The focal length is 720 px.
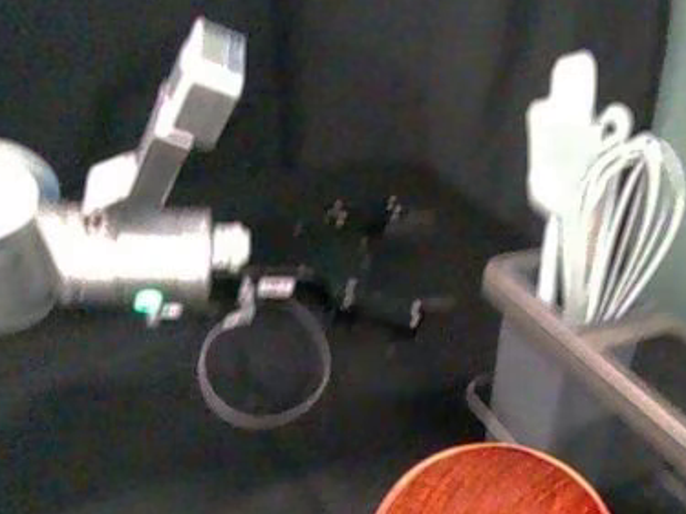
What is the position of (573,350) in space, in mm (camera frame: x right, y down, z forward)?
(100, 41, 303)

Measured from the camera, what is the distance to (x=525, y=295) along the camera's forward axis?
33.6 centimetres

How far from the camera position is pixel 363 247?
1.553 feet

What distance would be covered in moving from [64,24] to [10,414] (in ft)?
1.43

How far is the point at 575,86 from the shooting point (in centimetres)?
34.3

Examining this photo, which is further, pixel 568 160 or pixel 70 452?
pixel 70 452

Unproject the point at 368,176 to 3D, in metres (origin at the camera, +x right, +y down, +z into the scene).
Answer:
(0.035, -0.102, 0.924)

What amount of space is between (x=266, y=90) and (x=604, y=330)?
0.63 m

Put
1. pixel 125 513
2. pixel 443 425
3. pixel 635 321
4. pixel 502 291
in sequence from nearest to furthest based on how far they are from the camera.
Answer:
pixel 635 321
pixel 502 291
pixel 125 513
pixel 443 425

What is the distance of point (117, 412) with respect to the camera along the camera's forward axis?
498 mm

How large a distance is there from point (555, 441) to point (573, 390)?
3.2 centimetres

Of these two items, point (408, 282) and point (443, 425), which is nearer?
point (443, 425)

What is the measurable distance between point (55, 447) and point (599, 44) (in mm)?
774

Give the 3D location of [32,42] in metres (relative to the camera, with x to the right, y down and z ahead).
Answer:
(-0.306, -0.213, 0.769)

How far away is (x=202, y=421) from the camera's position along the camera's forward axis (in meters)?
0.49

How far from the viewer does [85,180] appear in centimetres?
84.8

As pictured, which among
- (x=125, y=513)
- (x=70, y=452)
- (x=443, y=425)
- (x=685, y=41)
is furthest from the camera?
(x=685, y=41)

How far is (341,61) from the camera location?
0.88 m

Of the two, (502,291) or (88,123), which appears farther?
(88,123)

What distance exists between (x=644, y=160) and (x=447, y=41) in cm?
64.5

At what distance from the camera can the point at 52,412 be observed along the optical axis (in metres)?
0.50

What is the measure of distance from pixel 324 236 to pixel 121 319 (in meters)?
0.21

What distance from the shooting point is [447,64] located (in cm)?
91.4
